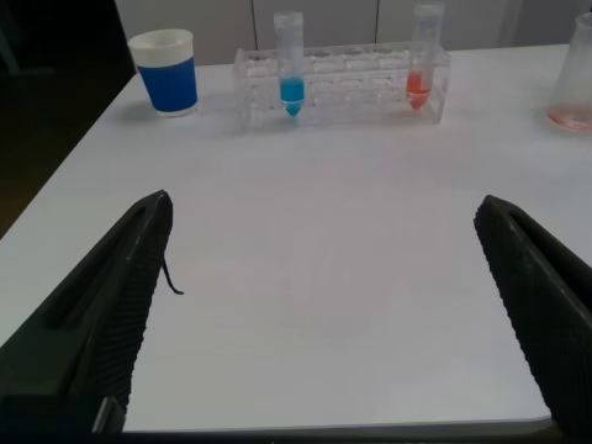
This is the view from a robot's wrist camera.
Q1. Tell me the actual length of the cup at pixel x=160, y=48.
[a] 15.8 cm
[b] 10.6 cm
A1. b

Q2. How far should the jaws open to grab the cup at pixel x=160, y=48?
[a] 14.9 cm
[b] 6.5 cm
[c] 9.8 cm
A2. b

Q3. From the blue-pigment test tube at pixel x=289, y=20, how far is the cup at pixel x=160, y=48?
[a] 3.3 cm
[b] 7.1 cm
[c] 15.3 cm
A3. c

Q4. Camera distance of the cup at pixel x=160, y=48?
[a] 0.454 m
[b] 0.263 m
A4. a

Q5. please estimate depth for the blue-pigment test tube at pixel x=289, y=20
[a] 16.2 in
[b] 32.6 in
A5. a

